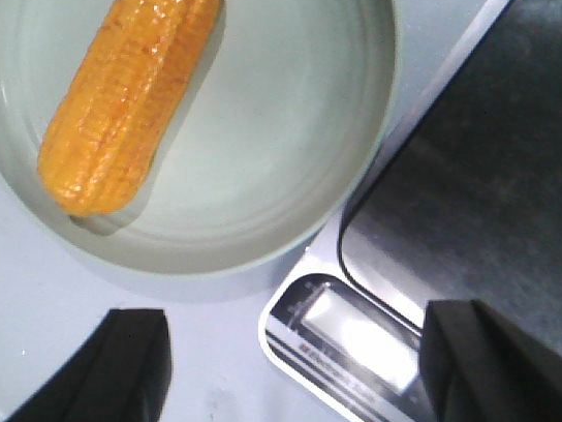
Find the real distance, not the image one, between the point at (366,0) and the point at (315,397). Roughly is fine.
Roughly 189 millimeters.
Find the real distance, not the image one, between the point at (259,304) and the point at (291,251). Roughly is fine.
Roughly 33 millimeters.
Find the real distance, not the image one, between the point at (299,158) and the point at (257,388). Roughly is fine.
Roughly 120 millimeters.
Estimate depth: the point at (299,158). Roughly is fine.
I'd estimate 235 millimeters.
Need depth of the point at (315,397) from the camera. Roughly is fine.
Estimated at 259 millimeters.
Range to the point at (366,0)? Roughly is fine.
The depth is 215 millimeters.
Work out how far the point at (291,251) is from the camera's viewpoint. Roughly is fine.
That's 246 millimeters.
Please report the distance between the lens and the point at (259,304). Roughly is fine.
Approximately 256 millimeters.
